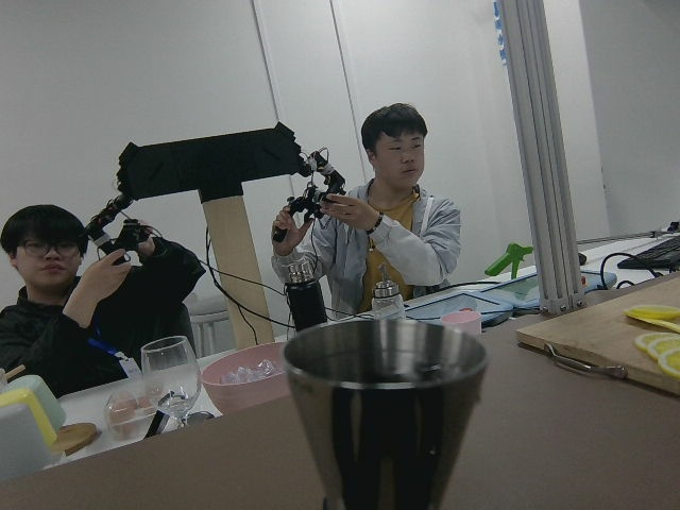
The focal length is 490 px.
**Question:** Camera distance of the surface at [624, 94], in meters? A rough figure will do.
**Answer:** 2.5 m.

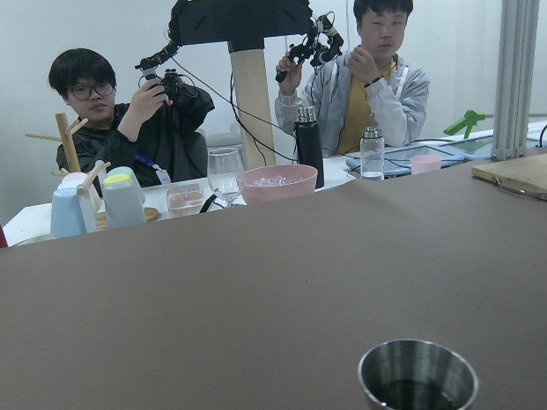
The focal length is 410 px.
**Question:** Camera distance of the surface at [371, 72], in meters? A rough figure will do.
**Answer:** 1.4 m.

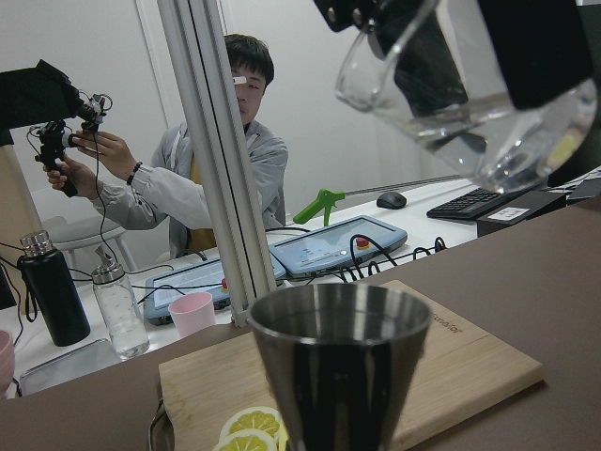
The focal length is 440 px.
**Question:** Camera distance of the surface at [16, 366], in meters? A rough figure will do.
**Answer:** 0.8 m.

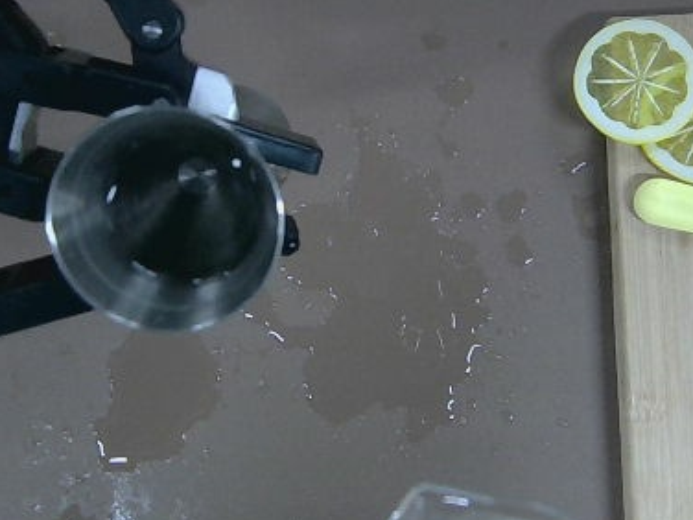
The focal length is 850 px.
**Question:** Camera distance of the surface at [452, 135], in meters? A rough figure will do.
**Answer:** 0.4 m.

